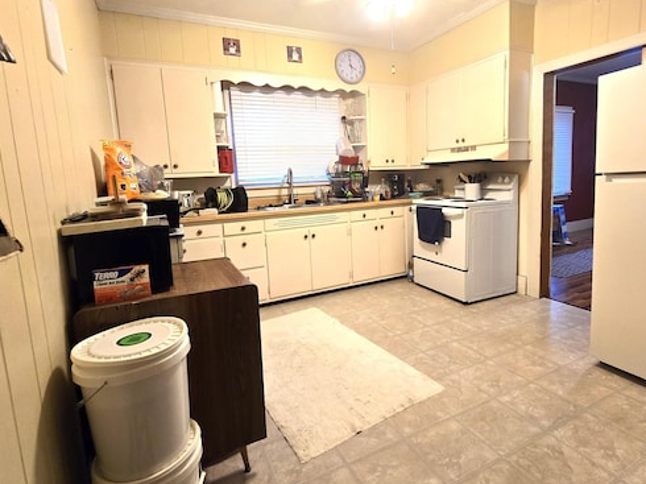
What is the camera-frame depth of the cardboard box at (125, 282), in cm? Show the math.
Edges: (92, 288), (150, 280)
Real size across the view ≈ 20.0 cm
Size in pixels = √((150 - 92)² + (288 - 280)²) = 59 px
Focal length ≈ 370 px
Distance from the camera = focal length × real size / size in pixels = 370 × 20.0 / 59 = 125.4 cm
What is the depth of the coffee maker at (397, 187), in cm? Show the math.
Edges: (397, 173), (397, 198)
Real size across the view ≈ 30.1 cm
Size in pixels = 198 - 173 = 25 px
Distance from the camera = focal length × real size / size in pixels = 370 × 30.1 / 25 = 445.5 cm
